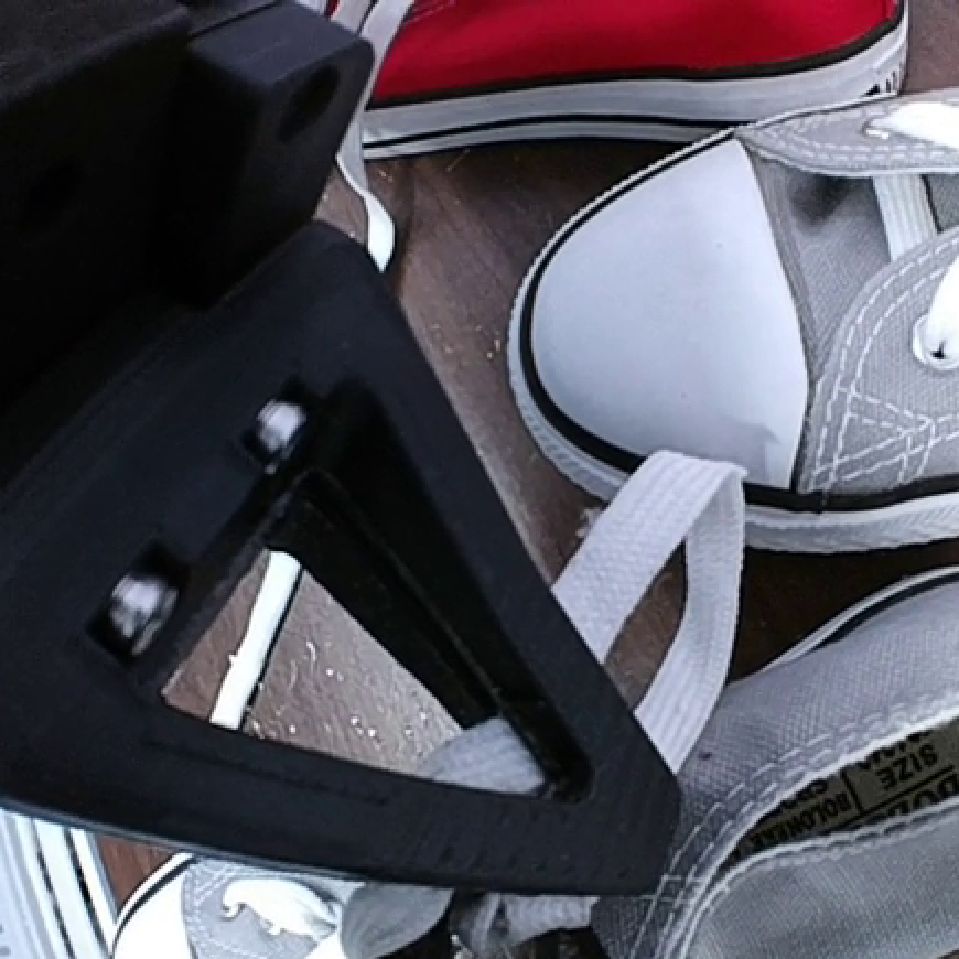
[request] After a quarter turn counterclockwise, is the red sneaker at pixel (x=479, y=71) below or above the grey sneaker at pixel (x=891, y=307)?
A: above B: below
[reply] B
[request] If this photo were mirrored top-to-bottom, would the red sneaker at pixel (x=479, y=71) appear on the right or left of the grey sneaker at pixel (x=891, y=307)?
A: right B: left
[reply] B
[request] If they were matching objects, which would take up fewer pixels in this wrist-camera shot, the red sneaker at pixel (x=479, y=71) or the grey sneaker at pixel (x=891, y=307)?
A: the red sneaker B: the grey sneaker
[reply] A
